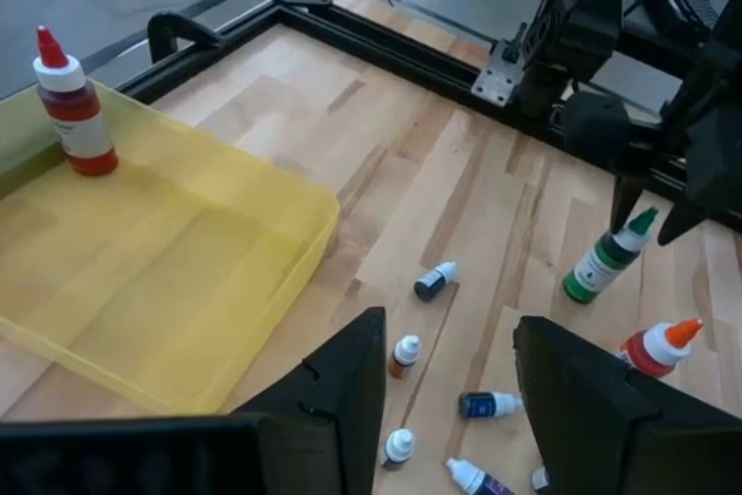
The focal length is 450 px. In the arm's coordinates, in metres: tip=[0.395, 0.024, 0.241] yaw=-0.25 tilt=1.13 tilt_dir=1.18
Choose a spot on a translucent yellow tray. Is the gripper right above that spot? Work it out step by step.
Translucent yellow tray: at (136, 275)
Going straight down, the gripper lands: below the image
Gap right in the image ≈ -0.169 m
Gap up in the image ≈ 0.156 m
Image right, in the arm's axes = (cos(yaw), sin(yaw)) = (cos(-0.25), sin(-0.25)) = (0.969, -0.247)
Image up, in the arm's axes = (-sin(yaw), cos(yaw)) = (0.247, 0.969)
Move = gap right * image right + gap up * image up = -0.169 * (0.969, -0.247) + 0.156 * (0.247, 0.969) = (-0.125, 0.193) m
New position = tip + move = (0.395, 0.024) + (-0.125, 0.193) = (0.270, 0.217) m
Length of the move = sqrt((-0.125)^2 + 0.193^2) = 0.230 m
Lined up (within 0.02 m)? 0.230 >= 0.02, so no
